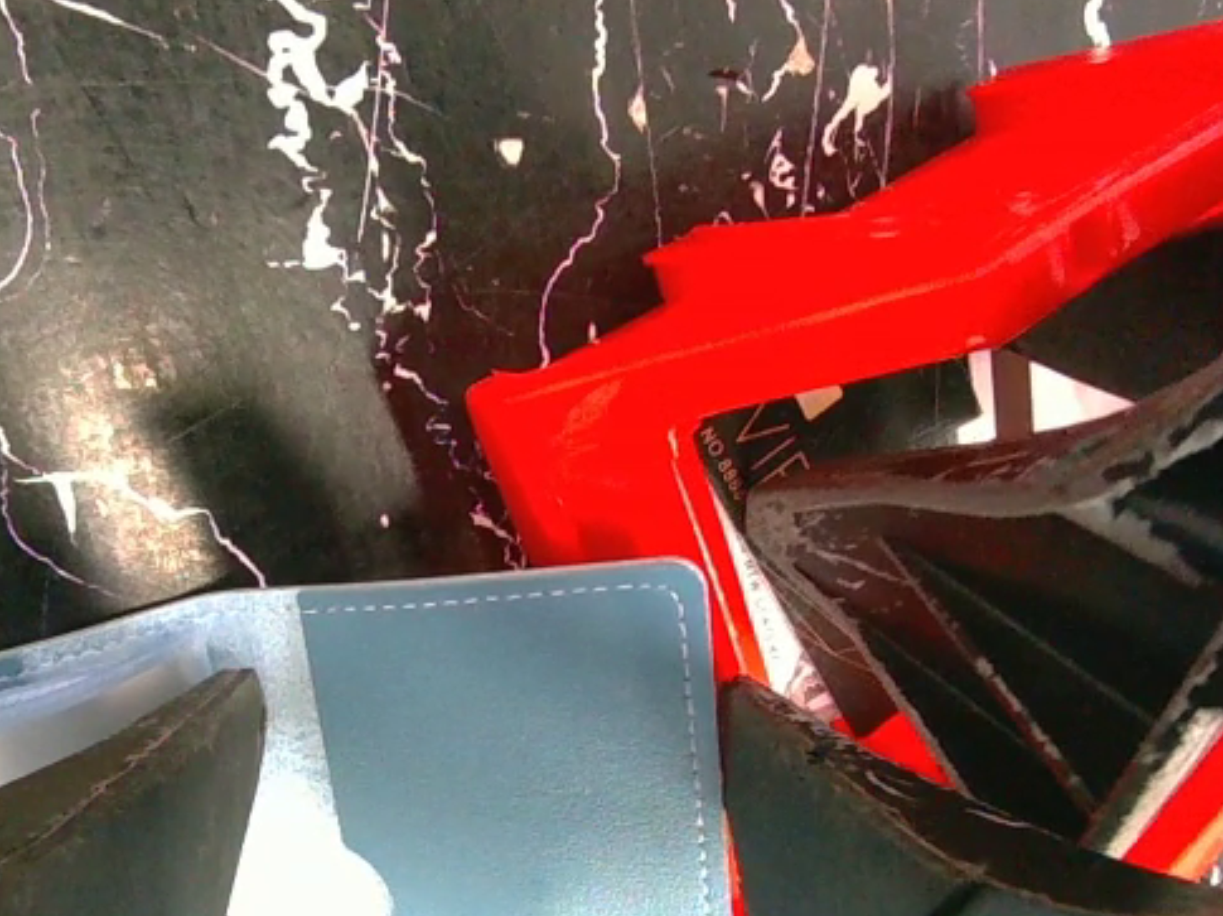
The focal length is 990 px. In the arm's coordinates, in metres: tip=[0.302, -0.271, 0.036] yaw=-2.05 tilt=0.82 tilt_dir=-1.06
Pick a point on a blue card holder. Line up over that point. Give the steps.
Blue card holder: pixel (518, 839)
Going straight down, the gripper lands at: (482, 697)
Offset right in the picture ≈ 0.002 m
Offset up in the picture ≈ -0.021 m
Picture right, in the arm's axes = (cos(yaw), sin(yaw)) = (cos(-2.05), sin(-2.05)) = (-0.461, -0.887)
Picture up, in the arm's axes = (-sin(yaw), cos(yaw)) = (0.887, -0.461)
Move = offset right · picture right + offset up · picture up = 0.002 · (-0.461, -0.887) + (-0.021) · (0.887, -0.461) = (-0.020, 0.008) m
New position = tip + move = (0.302, -0.271) + (-0.020, 0.008) = (0.282, -0.263) m
Distance to move = √((-0.020)² + 0.008²) = 0.022 m
Already lined up (within 0.02 m)? 0.022 ≥ 0.02, so no
